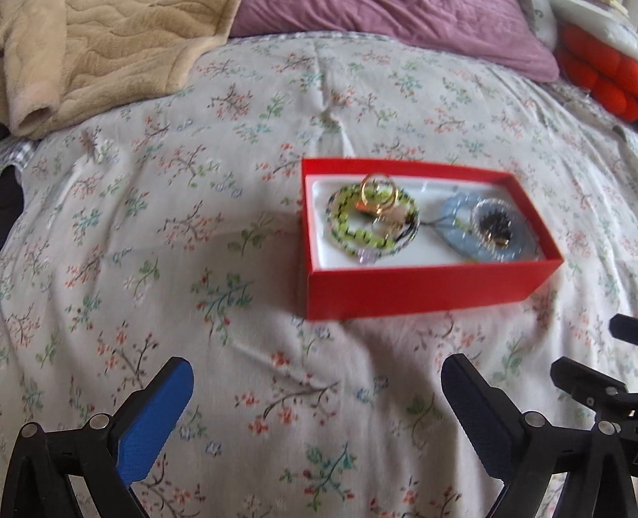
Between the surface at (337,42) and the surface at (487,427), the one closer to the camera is the surface at (487,427).
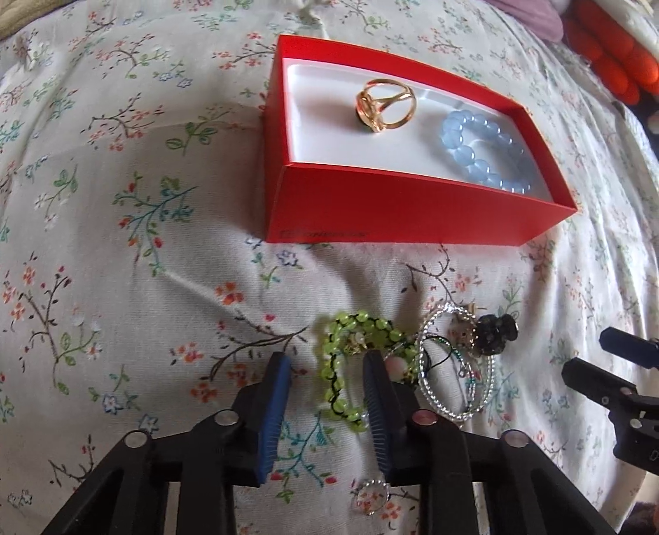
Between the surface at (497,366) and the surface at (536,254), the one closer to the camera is the surface at (497,366).
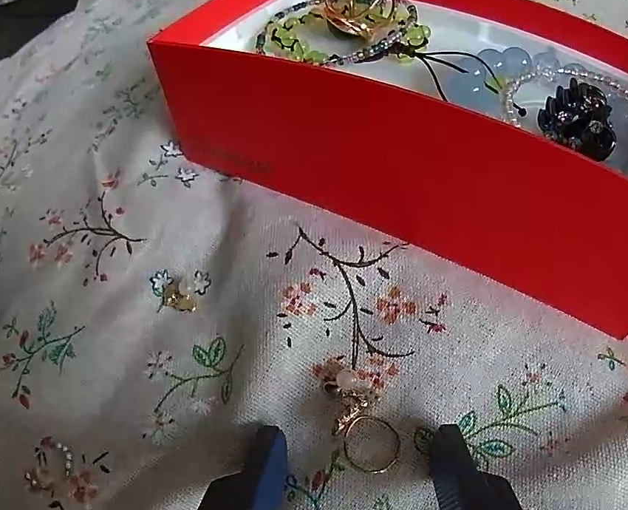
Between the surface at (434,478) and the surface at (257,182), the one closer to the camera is the surface at (434,478).
